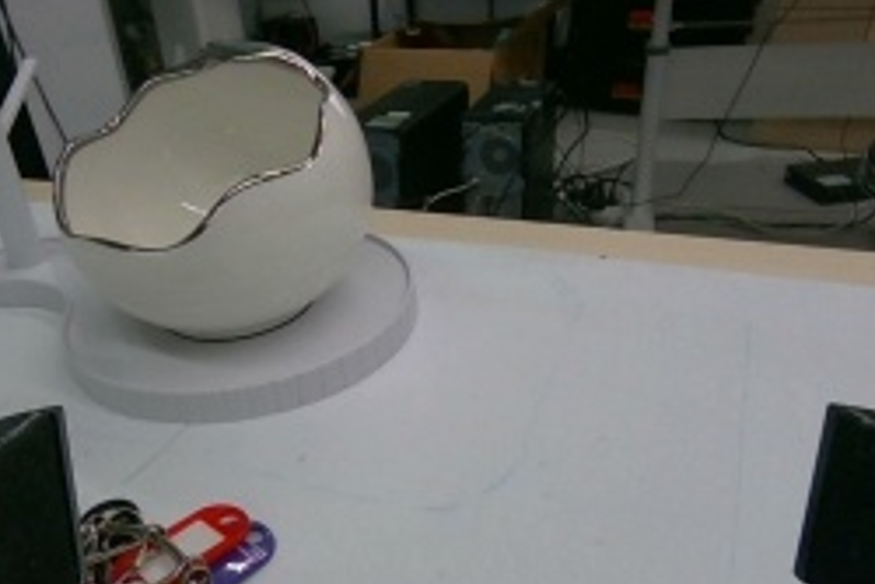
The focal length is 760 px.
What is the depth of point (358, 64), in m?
2.756
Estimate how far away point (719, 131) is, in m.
2.190
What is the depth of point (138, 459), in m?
0.292
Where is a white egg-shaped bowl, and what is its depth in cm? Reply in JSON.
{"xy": [173, 201], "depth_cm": 36.7}
